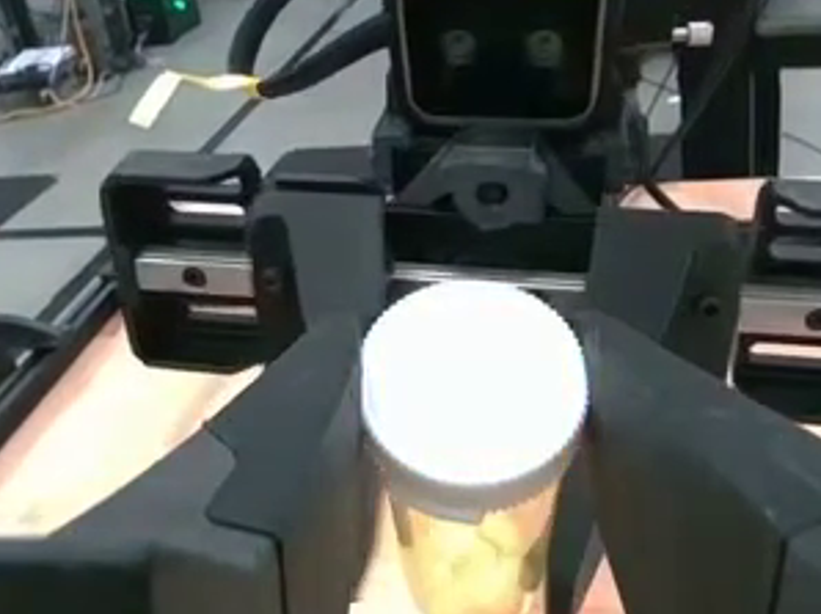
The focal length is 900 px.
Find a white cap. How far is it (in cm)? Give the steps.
Pixel: (475, 370)
Endpoints: (475, 282), (475, 519)
Apparent size = 519 − 282 = 237 px
Actual size ≈ 2.6 cm
Distance from the camera = focal length × actual size / apparent size = 900 × 2.6 / 237 = 9.9 cm
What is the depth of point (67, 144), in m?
3.722
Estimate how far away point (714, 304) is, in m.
0.174
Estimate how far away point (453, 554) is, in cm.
10.7
